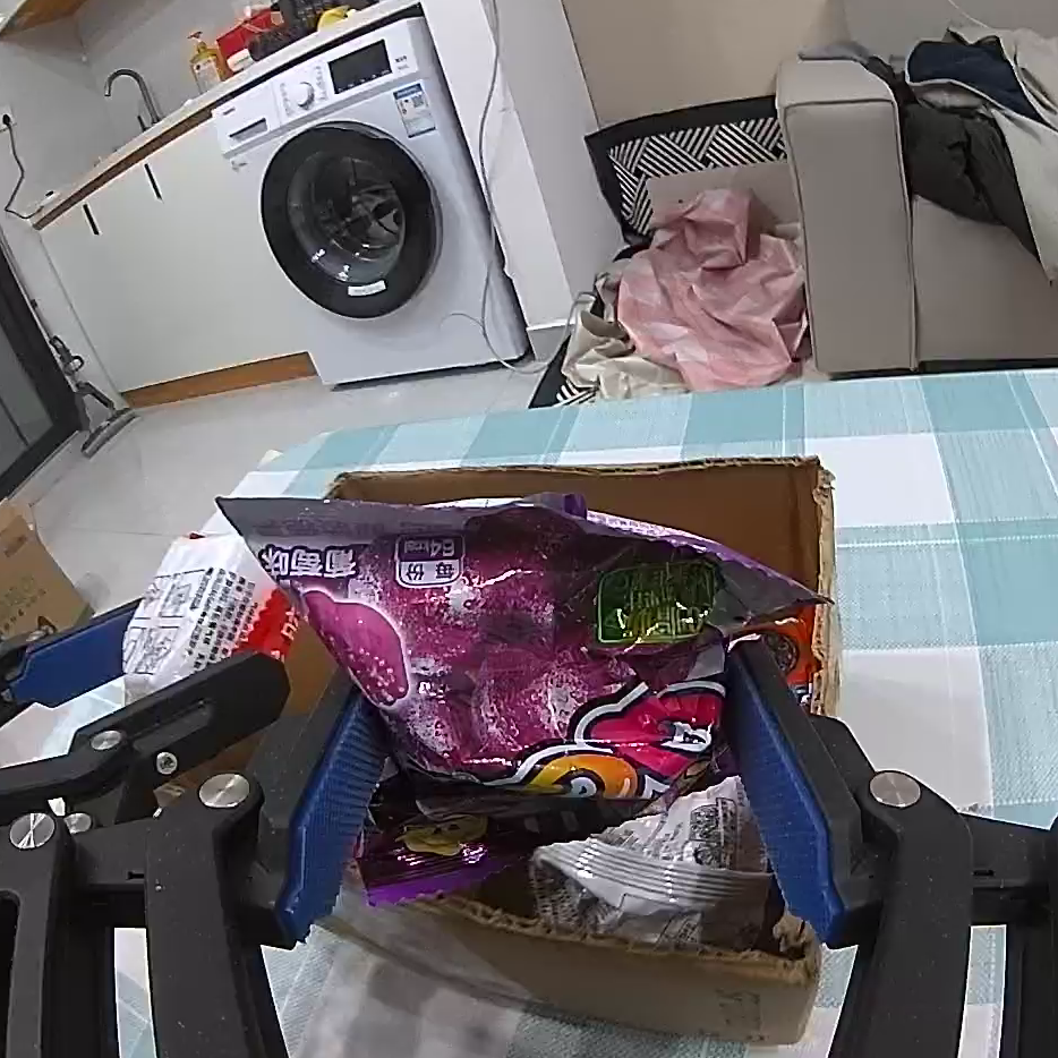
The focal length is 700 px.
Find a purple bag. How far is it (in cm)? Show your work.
Position in the image: (526, 654)
Edge pixels: (500, 786), (526, 500)
Size in pixels = √((526 - 500)² + (786 - 500)²) = 287 px
Actual size ≈ 4.6 cm
Depth = focal length · actual size / size in pixels = 700 · 4.6 / 287 = 11.2 cm
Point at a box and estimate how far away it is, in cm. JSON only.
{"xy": [639, 960], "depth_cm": 11.8}
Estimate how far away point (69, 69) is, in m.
2.17
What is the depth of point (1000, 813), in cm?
20.6
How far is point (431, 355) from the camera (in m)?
1.92
